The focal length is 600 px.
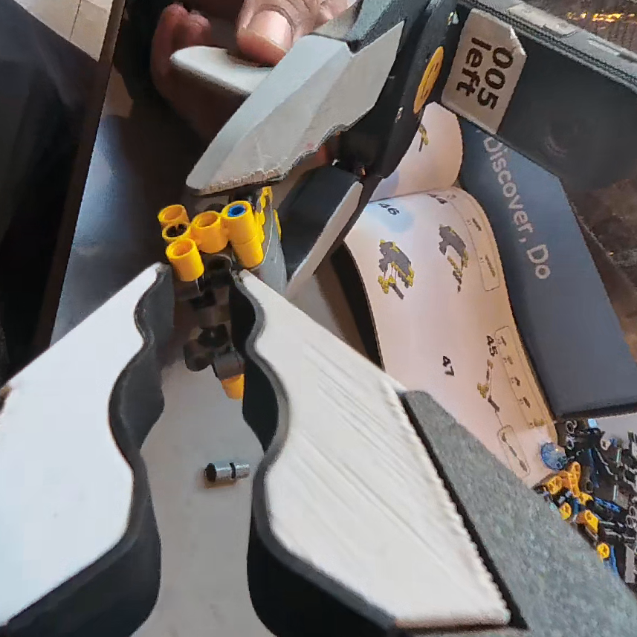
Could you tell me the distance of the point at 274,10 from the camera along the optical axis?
7.68 inches

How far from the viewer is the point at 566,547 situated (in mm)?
78

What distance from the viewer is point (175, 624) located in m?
0.207

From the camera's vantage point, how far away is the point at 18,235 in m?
0.341

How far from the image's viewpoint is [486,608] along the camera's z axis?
6.9 cm

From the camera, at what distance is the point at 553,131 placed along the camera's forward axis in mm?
249

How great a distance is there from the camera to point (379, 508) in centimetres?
7.9

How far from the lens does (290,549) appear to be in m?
0.071

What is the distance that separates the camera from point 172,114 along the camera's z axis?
0.278 meters
